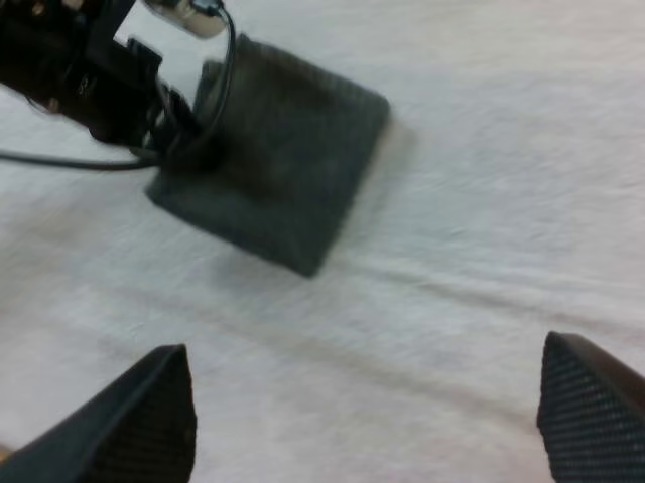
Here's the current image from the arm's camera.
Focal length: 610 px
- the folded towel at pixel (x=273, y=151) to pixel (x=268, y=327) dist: 14.4 centimetres
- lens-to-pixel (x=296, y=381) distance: 43.1 centimetres
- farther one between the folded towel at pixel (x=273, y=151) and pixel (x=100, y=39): The folded towel at pixel (x=273, y=151)
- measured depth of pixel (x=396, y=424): 39.5 centimetres
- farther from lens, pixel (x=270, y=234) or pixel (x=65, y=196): Pixel (x=65, y=196)
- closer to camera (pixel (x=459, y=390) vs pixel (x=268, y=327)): Pixel (x=459, y=390)
